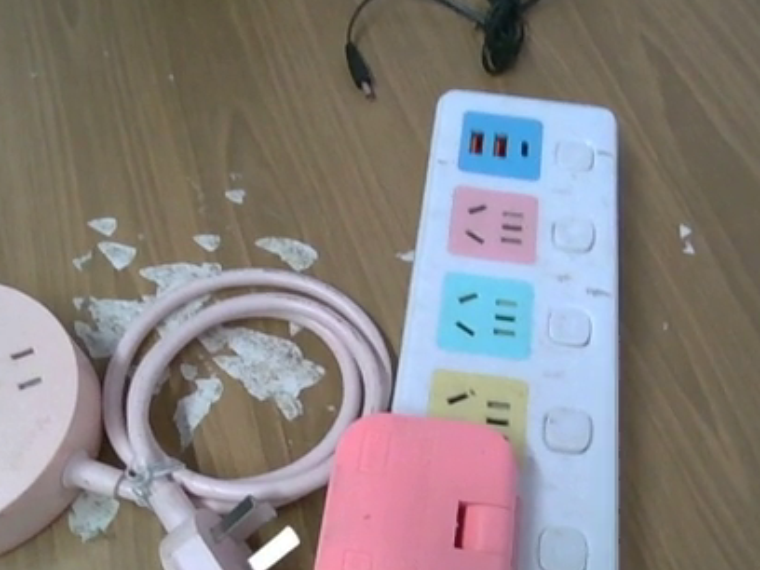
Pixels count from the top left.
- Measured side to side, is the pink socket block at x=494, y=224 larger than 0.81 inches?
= yep
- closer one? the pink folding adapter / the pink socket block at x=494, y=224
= pink folding adapter
